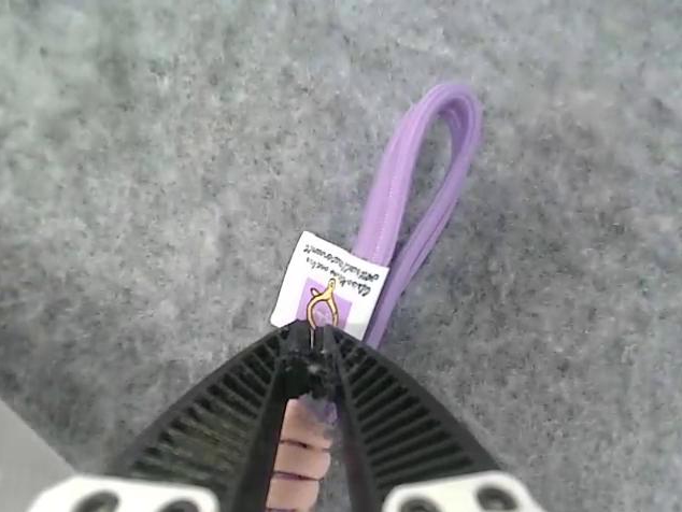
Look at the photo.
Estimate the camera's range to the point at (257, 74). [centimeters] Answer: 14.5cm
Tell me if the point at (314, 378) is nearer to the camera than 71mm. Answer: No
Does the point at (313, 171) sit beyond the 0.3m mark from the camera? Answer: No
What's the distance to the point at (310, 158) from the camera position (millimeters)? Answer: 143mm
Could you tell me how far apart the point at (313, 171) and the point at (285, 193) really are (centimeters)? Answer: 1.0cm
